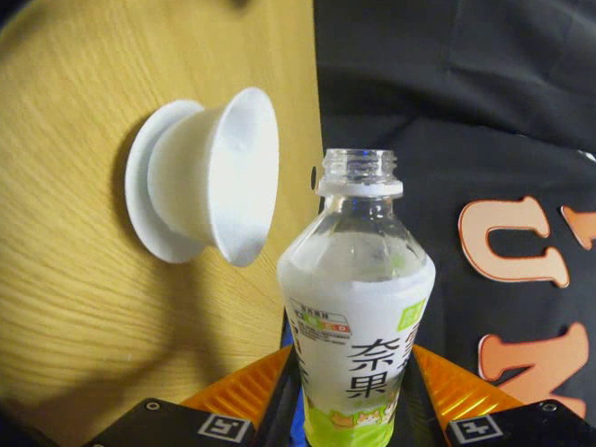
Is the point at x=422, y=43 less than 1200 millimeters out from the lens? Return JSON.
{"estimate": true}

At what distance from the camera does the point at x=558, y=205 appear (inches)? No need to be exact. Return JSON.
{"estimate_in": 22}

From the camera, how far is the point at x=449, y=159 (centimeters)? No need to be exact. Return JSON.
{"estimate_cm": 69}

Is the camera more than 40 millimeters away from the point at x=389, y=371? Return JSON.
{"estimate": true}

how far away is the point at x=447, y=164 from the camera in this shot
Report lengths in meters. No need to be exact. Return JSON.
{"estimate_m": 0.68}

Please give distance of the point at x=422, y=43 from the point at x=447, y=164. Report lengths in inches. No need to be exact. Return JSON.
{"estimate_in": 16}

